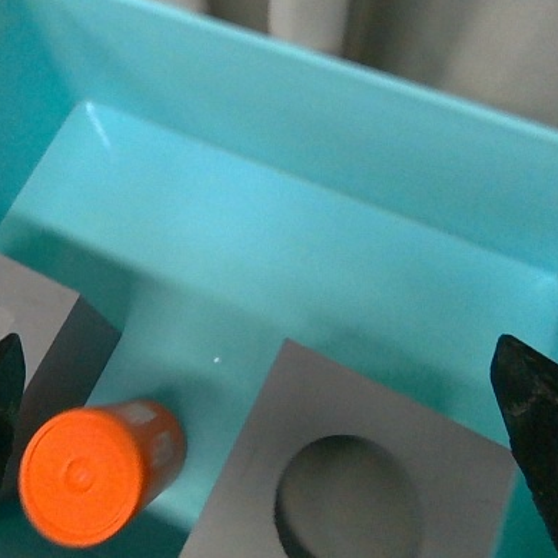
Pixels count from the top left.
Q1. Which side of the frame, right or left, would you cut away to lose the orange cylinder at <83, 480> while keeping the round-recess cube at <314, 409>?
A1. Left.

Q2. With the camera turned upside down around its lens axis, which side of the orange cylinder at <83, 480> would the round-recess cube at <314, 409> be on, left or right?
A2. Left.

